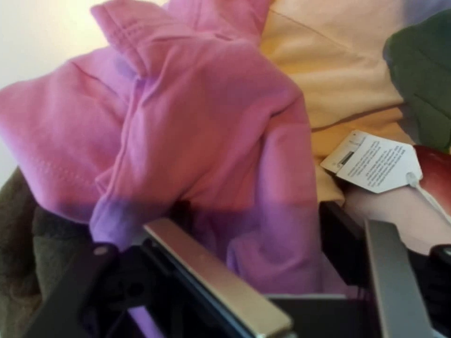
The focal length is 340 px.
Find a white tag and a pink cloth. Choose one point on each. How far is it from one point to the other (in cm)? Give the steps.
White tag: pixel (372, 161), depth ≈ 18.8 cm
Pink cloth: pixel (163, 122), depth ≈ 11.5 cm
Gap in the image plane ≈ 10.8 cm
Depth gap = 18.8 - 11.5 = 7.3 cm
Distance = √(gap in the image plane² + depth gap²) = √(10.8² + 7.3²) = 13.0 cm
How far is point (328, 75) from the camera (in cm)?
19.7
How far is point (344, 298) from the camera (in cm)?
9.6
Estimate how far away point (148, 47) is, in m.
0.12
